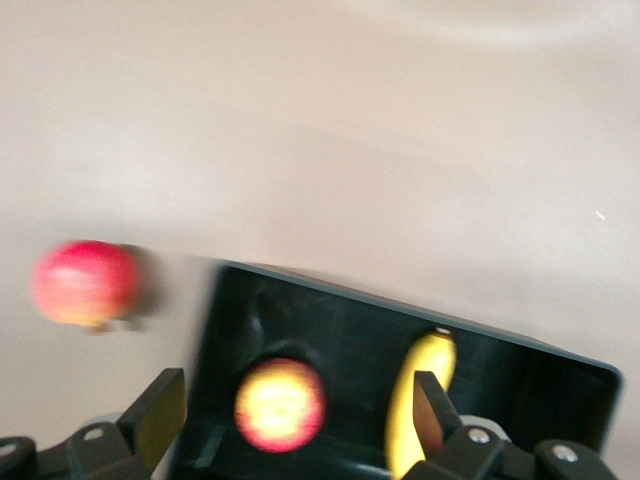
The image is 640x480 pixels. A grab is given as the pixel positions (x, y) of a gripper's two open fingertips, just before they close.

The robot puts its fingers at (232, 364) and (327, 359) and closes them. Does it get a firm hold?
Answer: No

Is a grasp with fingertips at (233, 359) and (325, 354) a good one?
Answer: No

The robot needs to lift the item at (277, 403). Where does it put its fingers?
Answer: [[235, 382], [329, 410]]

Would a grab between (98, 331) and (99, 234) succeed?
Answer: Yes

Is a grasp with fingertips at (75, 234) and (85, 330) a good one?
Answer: Yes

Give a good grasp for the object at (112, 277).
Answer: [[80, 235], [105, 331]]

